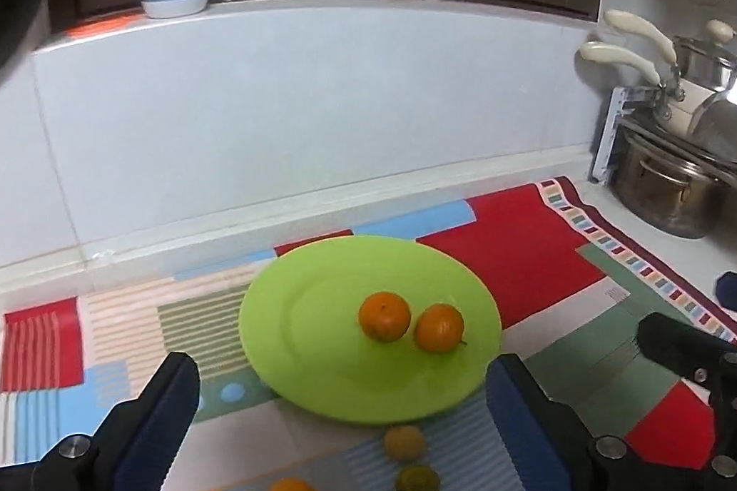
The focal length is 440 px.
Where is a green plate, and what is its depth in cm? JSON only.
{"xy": [305, 342], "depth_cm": 35.1}
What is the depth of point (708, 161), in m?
0.428
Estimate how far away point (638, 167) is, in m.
0.520
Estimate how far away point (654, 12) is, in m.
0.514
